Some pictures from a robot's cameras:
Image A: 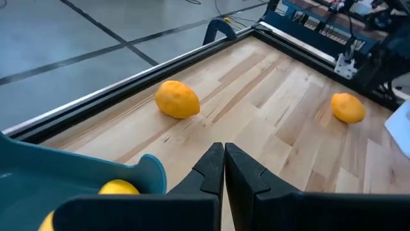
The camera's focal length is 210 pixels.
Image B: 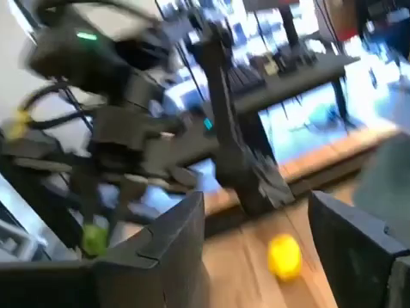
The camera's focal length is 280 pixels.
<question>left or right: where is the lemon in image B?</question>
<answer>Right</answer>
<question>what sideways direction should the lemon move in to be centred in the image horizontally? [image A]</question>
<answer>Right</answer>
